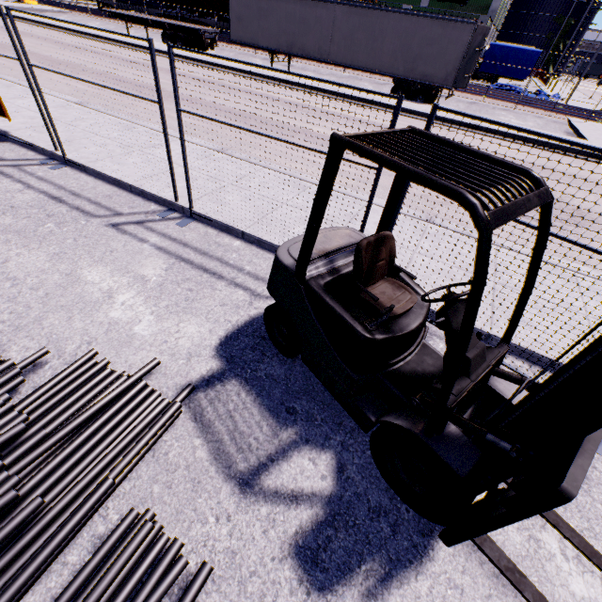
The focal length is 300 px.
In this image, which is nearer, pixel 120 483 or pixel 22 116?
pixel 120 483

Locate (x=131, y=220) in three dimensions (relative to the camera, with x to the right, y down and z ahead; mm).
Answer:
(-2734, -1295, 4848)

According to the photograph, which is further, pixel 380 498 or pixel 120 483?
pixel 380 498

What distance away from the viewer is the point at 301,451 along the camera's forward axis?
2.59m

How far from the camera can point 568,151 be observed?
12.8 m

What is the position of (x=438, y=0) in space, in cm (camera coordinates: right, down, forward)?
(1599, -3488, 3494)

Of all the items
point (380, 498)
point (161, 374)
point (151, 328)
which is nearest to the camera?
point (380, 498)

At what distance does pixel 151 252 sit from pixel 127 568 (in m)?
3.58

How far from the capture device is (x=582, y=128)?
16.9m

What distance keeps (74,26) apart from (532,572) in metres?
35.4

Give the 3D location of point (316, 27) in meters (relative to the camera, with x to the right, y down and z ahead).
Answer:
(0.92, -16.18, 17.83)

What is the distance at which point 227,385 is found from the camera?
296cm

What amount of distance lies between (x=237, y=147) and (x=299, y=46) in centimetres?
1572

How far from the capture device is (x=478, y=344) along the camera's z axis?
6.86 feet

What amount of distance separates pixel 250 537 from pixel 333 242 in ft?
8.03

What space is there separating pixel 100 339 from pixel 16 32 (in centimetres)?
535

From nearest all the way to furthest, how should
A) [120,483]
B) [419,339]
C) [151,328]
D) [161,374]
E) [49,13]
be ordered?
[120,483], [419,339], [161,374], [151,328], [49,13]

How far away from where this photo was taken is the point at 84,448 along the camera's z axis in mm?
2244

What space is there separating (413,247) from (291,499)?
13.6 ft

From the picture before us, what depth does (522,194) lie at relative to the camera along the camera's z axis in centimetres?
164

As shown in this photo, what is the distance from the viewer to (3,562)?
1.77m

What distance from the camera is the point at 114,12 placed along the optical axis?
23.5 m

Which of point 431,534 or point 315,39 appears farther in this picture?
point 315,39
